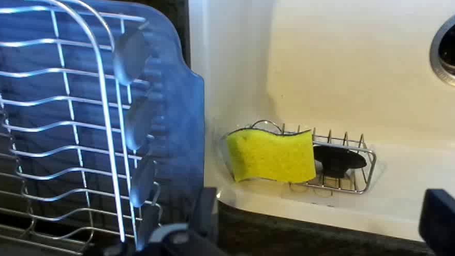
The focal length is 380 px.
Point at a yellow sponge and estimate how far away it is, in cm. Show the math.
Location: (270, 156)
Edges: (229, 154), (313, 156)
Apparent size = √((313 - 229)² + (156 - 154)²) = 84 px
Physical size ≈ 11.3 cm
Depth = focal length × physical size / apparent size = 380 × 11.3 / 84 = 51.1 cm
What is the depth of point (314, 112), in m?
0.64
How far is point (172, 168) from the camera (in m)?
0.45
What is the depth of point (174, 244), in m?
0.11
